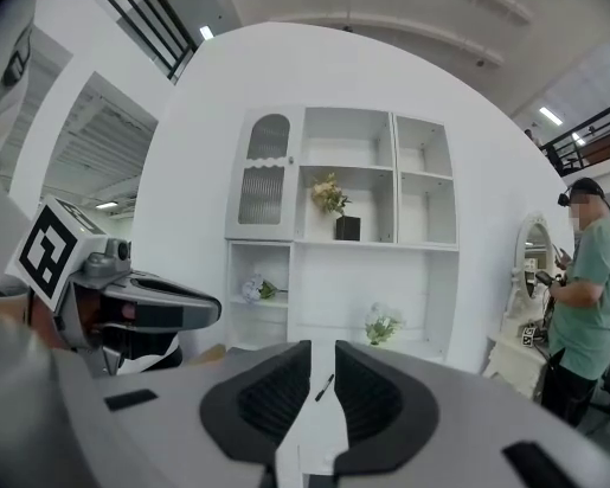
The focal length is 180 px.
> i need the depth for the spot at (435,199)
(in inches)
It's about 30.5 inches away.
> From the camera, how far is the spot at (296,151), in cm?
It's roughly 72.0 centimeters from the lens.
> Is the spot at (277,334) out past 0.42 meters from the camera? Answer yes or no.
Yes
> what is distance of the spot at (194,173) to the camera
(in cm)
Roughly 109.9 centimeters from the viewpoint.
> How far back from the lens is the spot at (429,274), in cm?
Looks like 83.2 centimeters.
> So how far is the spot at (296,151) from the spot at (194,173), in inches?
approx 31.9 inches
